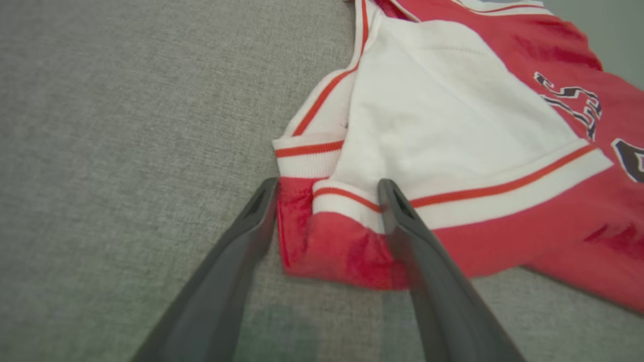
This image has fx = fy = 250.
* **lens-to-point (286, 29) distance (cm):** 14.4
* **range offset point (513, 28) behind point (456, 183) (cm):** 8.9
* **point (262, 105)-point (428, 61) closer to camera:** point (262, 105)
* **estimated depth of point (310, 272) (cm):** 8.2
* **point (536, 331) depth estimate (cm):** 9.3
